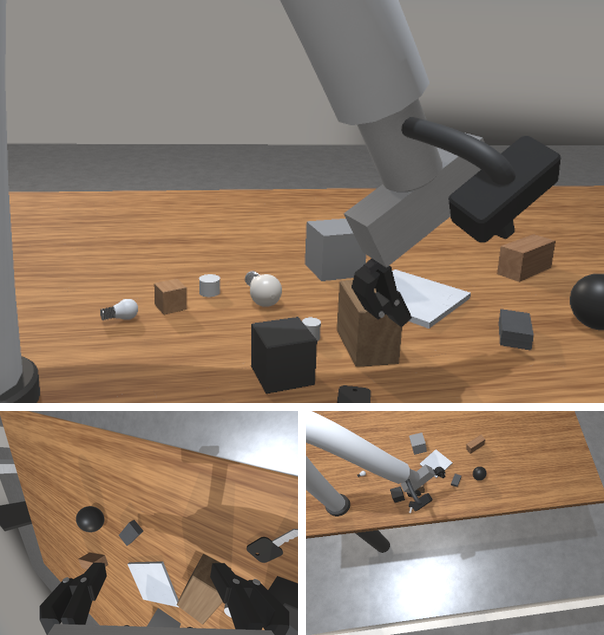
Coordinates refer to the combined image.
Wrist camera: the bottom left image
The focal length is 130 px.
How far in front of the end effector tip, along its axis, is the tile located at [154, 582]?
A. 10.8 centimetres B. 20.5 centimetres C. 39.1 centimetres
A. 10.8 centimetres

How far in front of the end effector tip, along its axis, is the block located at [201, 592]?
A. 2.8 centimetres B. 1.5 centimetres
B. 1.5 centimetres

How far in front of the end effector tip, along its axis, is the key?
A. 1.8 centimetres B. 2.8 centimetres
B. 2.8 centimetres

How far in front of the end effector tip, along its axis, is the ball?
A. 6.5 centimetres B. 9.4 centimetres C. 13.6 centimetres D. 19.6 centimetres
C. 13.6 centimetres

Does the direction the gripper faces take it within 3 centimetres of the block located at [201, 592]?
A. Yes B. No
B. No

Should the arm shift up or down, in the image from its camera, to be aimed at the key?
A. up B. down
A. up

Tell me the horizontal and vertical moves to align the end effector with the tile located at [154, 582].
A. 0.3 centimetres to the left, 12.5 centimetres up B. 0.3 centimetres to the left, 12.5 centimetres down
B. 0.3 centimetres to the left, 12.5 centimetres down

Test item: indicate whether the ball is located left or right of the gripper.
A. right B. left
B. left

